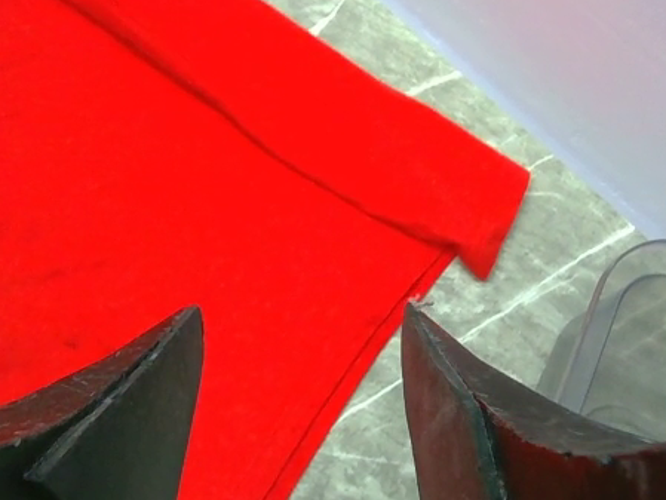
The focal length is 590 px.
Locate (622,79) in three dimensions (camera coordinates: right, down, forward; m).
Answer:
(0.156, -0.092, 0.317)

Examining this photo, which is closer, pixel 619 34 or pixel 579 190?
pixel 619 34

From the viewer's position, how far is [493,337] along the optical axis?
13.54 inches

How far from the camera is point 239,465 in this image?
0.997 feet

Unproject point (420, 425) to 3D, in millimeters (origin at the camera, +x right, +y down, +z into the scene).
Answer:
(18, 36, 119)

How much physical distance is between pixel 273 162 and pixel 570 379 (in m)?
0.201

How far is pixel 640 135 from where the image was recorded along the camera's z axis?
0.335 m

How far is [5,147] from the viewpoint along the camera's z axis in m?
0.330

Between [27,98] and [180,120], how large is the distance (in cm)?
9.0

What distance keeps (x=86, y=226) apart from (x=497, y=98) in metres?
0.269

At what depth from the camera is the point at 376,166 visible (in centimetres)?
35.2

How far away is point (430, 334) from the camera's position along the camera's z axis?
12.2cm

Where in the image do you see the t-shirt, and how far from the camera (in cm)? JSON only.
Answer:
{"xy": [58, 120], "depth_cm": 33.9}

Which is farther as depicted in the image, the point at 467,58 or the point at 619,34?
the point at 467,58

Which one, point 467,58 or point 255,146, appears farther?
point 467,58

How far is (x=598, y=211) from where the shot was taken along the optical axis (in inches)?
14.80

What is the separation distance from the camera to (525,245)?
0.362 metres

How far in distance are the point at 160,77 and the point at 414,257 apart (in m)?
0.189
